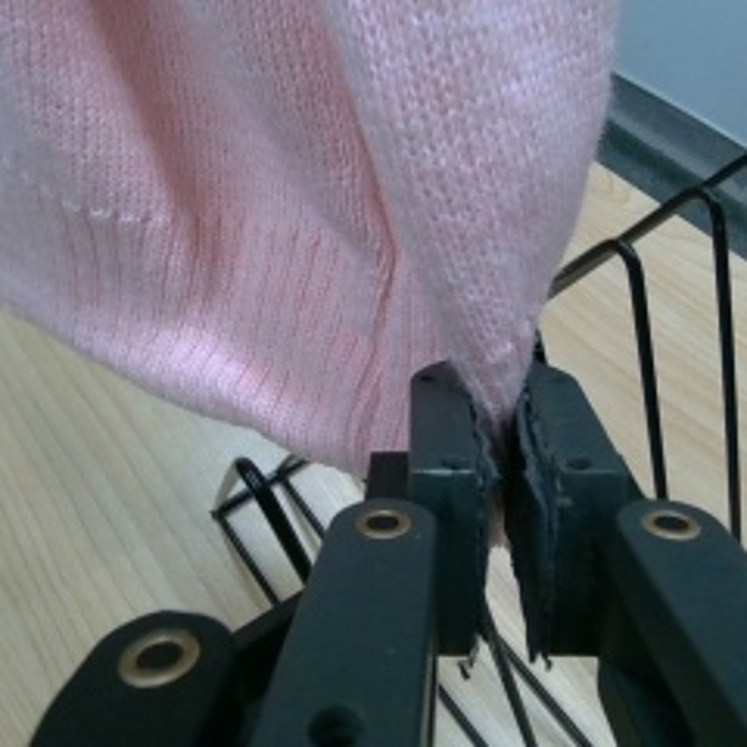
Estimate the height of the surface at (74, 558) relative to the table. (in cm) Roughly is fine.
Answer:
Its height is 0 centimeters.
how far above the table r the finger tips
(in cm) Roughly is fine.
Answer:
The tips are 19 centimeters up.
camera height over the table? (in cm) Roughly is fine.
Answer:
It's 28 centimeters up.
